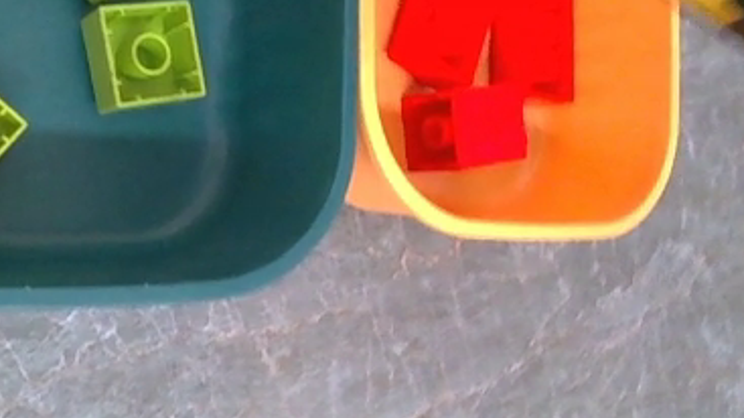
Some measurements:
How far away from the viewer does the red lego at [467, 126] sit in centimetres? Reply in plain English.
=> Judging by eye, the red lego at [467, 126] is 31.5 cm from the camera.
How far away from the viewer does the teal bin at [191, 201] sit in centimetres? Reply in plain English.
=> Judging by eye, the teal bin at [191, 201] is 28.7 cm from the camera.
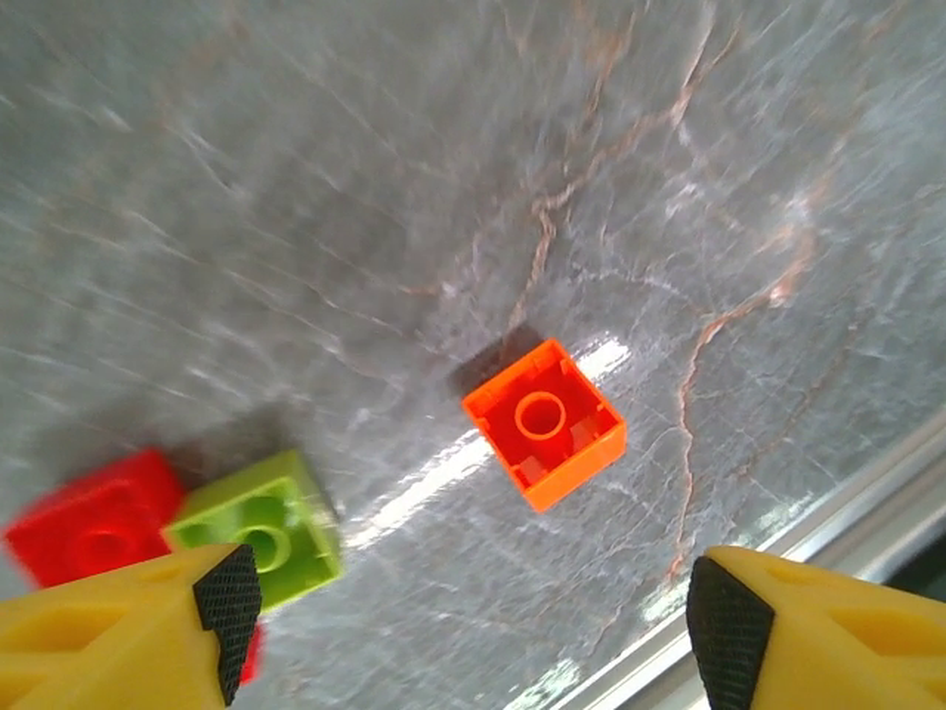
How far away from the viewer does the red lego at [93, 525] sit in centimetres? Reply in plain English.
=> Judging by eye, the red lego at [93, 525] is 13.6 cm from the camera.
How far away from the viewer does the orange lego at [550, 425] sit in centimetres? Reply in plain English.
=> Judging by eye, the orange lego at [550, 425] is 15.5 cm from the camera.
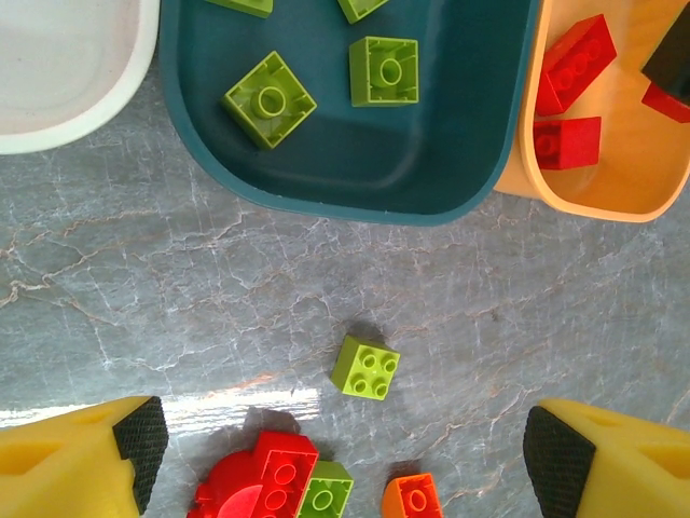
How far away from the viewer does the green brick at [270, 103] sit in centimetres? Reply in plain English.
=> Judging by eye, the green brick at [270, 103] is 20.0 cm from the camera.
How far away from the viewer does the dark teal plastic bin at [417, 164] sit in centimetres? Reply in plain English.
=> Judging by eye, the dark teal plastic bin at [417, 164] is 25.5 cm from the camera.
